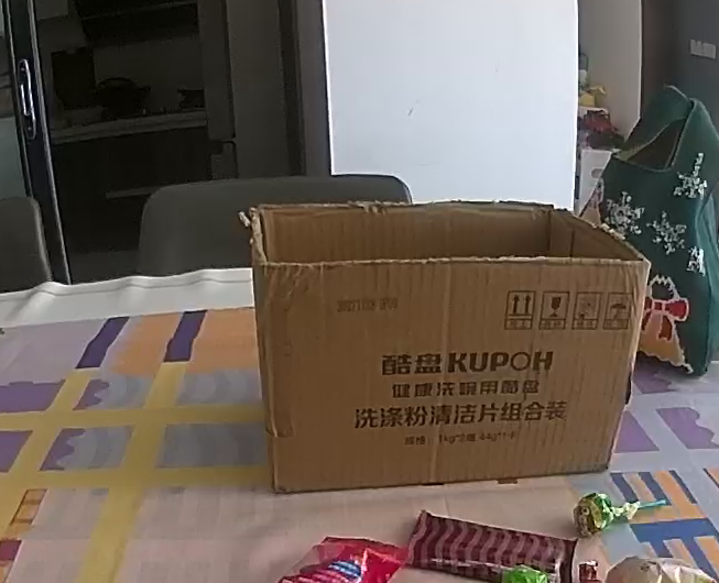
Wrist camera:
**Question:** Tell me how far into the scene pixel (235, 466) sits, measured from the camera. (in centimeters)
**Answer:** I'd estimate 43.3 centimeters.

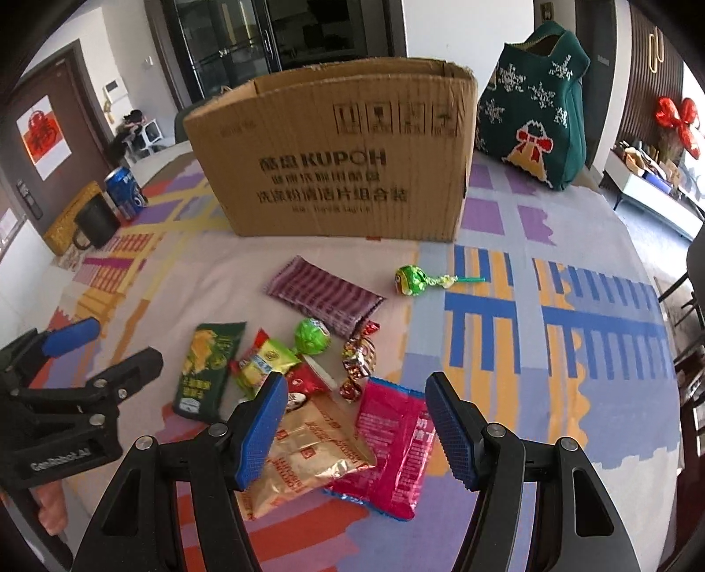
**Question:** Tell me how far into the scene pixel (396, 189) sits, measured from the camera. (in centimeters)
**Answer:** I'd estimate 19.4 centimeters.

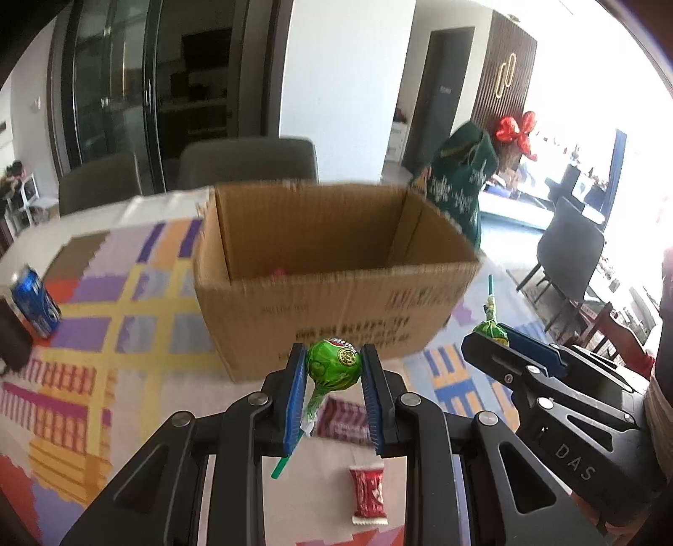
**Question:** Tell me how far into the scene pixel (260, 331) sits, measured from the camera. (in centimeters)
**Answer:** I'd estimate 18.3 centimeters.

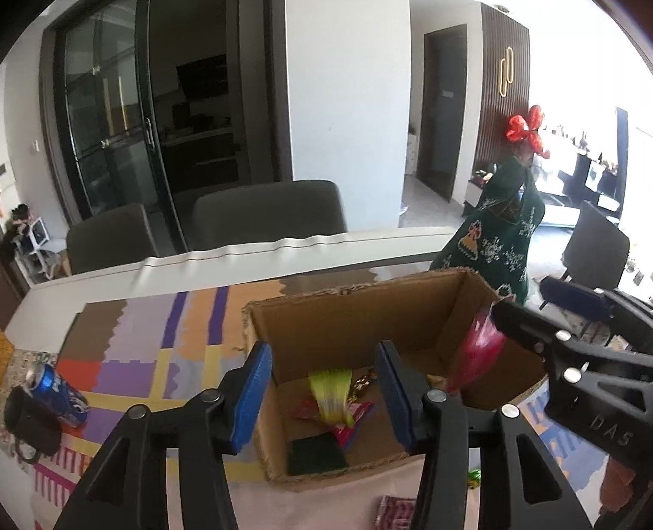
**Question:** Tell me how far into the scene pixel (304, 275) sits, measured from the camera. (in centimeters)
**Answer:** I'd estimate 48.2 centimeters.

